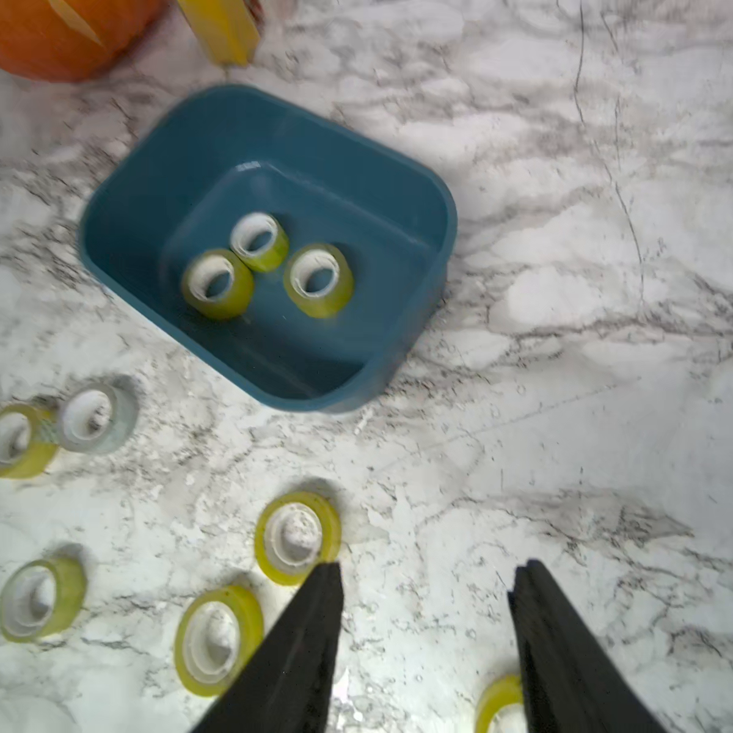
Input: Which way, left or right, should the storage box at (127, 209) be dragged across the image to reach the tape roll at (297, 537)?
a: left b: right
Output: b
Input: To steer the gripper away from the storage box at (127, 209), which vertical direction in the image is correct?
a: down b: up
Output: a
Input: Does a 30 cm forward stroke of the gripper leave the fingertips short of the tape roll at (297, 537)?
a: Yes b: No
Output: b
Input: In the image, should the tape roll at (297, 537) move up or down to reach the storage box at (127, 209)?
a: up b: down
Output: a
